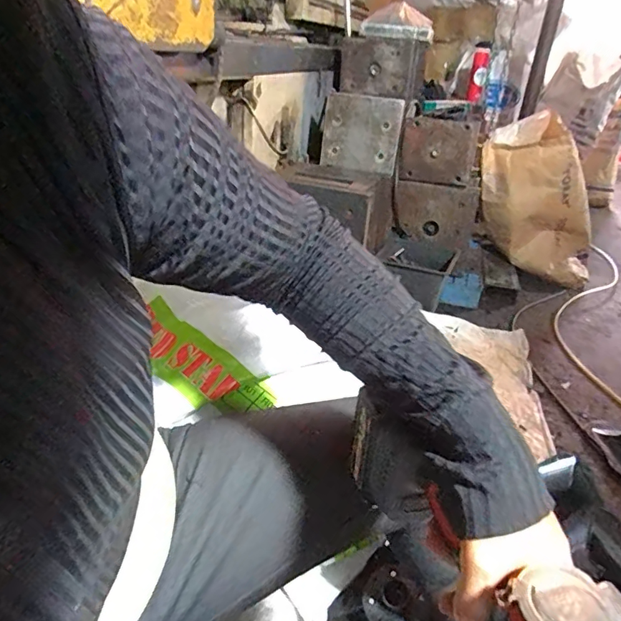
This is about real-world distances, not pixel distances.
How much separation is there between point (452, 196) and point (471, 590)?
5.154 ft

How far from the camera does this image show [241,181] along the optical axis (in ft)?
0.98

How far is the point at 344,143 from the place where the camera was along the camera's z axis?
5.329 ft

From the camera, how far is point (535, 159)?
1.73m

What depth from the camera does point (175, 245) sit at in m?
0.28

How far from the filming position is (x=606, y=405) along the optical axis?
1276mm

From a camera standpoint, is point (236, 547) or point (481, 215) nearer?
point (236, 547)

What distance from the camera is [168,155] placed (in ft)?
0.78

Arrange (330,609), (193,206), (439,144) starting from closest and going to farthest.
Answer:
(193,206), (330,609), (439,144)

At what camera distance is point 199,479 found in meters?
0.48

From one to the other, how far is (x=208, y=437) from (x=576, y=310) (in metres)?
1.69

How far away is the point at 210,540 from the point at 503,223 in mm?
1845

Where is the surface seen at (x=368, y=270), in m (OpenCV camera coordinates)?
(0.045, -0.031, 0.372)

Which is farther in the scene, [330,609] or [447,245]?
[447,245]

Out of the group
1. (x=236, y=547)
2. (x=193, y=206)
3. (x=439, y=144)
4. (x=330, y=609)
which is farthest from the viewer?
(x=439, y=144)

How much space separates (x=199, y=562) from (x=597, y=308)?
186.8 cm

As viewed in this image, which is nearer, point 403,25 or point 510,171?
point 510,171

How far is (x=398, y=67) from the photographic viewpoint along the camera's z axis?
1.80 metres

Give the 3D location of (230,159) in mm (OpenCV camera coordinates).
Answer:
(-48, -91, 289)

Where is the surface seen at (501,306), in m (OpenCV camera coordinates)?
(0.710, -0.015, 1.784)

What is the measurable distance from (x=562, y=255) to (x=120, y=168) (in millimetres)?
2108

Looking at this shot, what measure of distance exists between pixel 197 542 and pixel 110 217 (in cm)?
34.8

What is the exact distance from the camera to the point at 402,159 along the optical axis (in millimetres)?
1690
